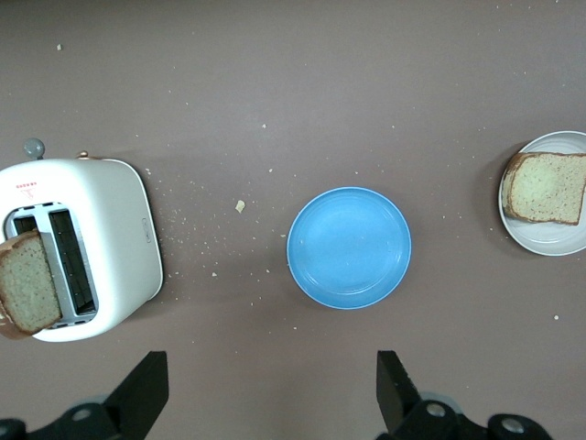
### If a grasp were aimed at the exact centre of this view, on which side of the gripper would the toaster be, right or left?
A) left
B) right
A

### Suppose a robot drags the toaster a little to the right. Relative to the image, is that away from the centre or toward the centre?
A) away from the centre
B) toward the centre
B

